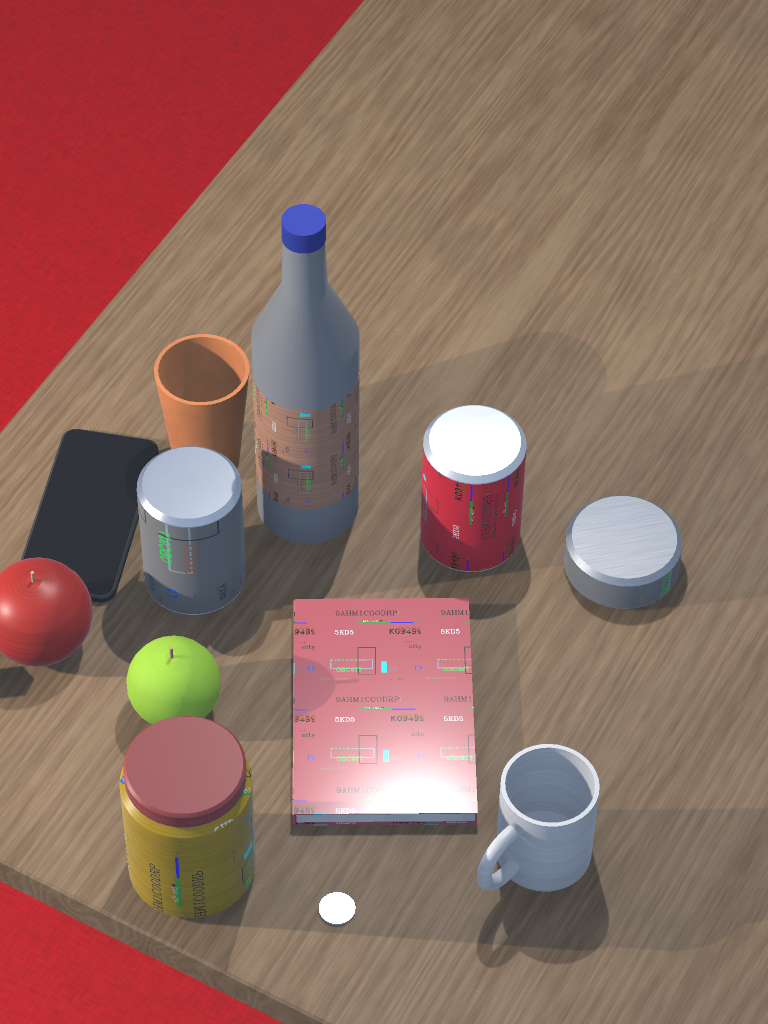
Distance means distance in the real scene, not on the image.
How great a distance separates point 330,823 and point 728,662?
31.7 centimetres

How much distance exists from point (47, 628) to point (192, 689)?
4.47 inches

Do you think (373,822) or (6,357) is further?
(6,357)

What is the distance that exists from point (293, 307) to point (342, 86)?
528mm

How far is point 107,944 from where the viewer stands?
2.71 meters

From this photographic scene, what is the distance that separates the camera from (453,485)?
6.816ft

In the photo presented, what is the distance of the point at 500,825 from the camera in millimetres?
1964

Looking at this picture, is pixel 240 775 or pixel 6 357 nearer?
pixel 240 775

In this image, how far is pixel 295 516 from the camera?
7.044ft

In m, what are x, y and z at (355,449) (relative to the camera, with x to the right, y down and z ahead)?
(-0.021, -0.045, 2.124)

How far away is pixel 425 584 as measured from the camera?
2.15m

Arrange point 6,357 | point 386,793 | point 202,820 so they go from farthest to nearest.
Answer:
point 6,357
point 386,793
point 202,820

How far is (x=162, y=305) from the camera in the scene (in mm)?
2320

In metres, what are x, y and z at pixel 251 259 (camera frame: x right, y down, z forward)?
(-0.106, -0.203, 2.353)

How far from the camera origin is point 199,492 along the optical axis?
2.06 m

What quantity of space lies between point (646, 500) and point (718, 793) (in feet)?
0.79

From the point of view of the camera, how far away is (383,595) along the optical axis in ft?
7.02
